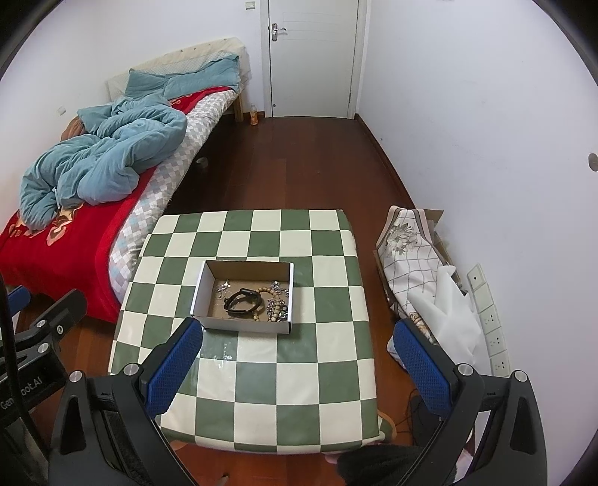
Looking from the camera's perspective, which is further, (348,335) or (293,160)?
(293,160)

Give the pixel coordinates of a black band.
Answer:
(242,299)

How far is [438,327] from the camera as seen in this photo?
0.590m

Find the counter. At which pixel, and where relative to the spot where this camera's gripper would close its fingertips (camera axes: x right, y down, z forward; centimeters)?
(262, 392), offset (-6.5, 21.5, 23.3)

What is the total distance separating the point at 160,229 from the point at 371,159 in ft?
5.244

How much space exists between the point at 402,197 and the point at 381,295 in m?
0.711

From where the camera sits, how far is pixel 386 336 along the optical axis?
2.811ft

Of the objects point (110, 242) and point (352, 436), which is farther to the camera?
point (110, 242)

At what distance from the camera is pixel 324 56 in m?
1.556

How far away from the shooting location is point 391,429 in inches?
15.14

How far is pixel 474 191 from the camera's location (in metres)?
0.686

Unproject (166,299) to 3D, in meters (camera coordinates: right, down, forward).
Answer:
(-0.302, 0.105, 0.463)

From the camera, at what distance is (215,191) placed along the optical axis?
54.28 inches

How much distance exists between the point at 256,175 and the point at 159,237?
3.367ft

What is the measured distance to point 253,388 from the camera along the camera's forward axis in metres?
0.365

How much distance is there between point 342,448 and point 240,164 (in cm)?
169.1

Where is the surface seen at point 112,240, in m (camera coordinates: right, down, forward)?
(-0.538, -0.039, 0.511)

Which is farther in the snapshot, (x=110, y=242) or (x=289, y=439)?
(x=110, y=242)

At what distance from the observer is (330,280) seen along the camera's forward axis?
50.2cm
